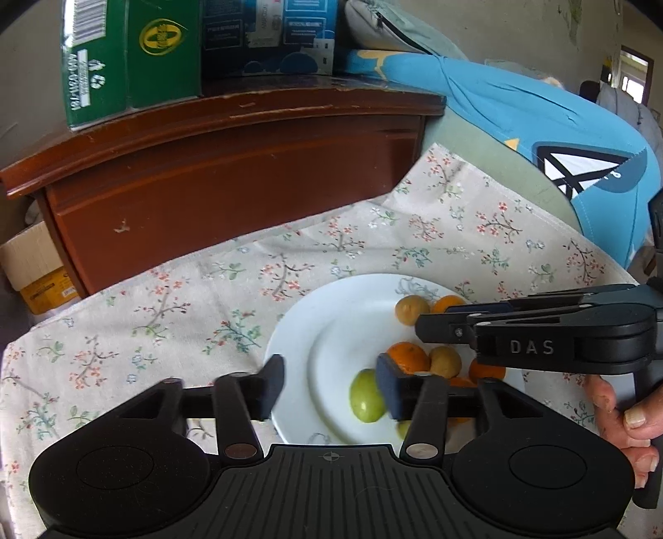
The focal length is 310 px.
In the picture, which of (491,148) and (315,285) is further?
(491,148)

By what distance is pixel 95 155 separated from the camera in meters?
0.167

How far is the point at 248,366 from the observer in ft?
0.729

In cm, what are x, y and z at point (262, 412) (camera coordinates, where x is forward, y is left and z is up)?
(10.4, 2.5, -4.6)

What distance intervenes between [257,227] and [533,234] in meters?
0.313

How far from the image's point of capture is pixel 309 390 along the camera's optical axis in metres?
0.205

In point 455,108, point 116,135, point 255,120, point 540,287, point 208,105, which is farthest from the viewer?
point 455,108

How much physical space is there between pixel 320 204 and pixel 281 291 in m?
0.130

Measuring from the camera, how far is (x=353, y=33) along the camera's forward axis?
405 millimetres

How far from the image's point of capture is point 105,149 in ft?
0.557

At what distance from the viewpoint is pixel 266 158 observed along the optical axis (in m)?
0.276

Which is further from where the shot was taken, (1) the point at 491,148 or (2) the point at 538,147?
(1) the point at 491,148

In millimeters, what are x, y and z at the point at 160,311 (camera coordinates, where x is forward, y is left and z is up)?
(252, 157, -23)

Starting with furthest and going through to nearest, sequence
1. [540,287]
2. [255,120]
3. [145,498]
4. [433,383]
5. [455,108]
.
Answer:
1. [455,108]
2. [540,287]
3. [255,120]
4. [433,383]
5. [145,498]

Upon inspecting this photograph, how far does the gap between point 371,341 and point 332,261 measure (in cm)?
9.6

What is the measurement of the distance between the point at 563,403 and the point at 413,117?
0.364m

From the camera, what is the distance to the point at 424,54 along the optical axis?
346mm

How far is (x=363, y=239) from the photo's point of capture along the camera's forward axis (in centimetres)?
35.3

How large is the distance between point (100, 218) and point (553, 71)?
1795 millimetres

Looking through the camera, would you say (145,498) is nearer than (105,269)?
Yes

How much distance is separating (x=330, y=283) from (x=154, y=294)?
16.9 centimetres

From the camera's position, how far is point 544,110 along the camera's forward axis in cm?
23.5

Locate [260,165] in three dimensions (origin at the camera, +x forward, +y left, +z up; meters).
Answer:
(0.277, 0.070, 0.116)
